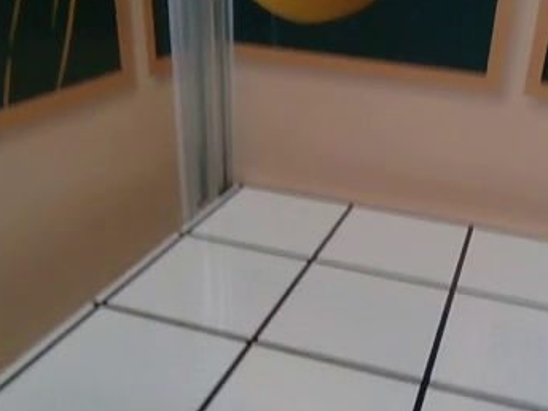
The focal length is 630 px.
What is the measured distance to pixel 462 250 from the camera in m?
0.456

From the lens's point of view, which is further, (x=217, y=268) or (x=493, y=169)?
(x=493, y=169)

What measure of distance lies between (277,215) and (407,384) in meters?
0.216

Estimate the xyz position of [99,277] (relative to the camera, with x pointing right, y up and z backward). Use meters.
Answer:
(-0.120, -0.051, -0.456)

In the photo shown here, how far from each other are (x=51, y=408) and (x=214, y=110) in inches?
12.15

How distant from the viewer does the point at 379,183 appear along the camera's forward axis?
545 millimetres

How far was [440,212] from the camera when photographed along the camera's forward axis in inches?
20.69

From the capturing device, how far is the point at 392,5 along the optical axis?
1.601ft

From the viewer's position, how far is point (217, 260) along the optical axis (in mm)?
445

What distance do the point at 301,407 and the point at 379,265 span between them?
15.2 cm

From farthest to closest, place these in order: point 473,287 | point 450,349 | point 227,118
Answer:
point 227,118 → point 473,287 → point 450,349

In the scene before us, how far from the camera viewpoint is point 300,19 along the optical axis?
1.717 ft

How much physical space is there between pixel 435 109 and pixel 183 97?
207 mm

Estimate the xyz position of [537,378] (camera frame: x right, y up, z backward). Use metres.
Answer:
(0.144, -0.094, -0.325)

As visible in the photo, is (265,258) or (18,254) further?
(265,258)

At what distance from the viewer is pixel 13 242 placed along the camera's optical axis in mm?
388

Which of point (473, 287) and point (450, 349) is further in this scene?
point (473, 287)

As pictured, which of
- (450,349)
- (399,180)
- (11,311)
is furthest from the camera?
(399,180)

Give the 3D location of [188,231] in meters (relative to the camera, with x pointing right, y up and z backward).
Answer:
(-0.062, -0.020, -0.483)

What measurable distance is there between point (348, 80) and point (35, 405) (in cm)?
33.9

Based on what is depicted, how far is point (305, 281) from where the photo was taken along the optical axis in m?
0.417

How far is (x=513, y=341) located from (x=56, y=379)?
252 millimetres

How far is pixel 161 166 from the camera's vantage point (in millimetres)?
528
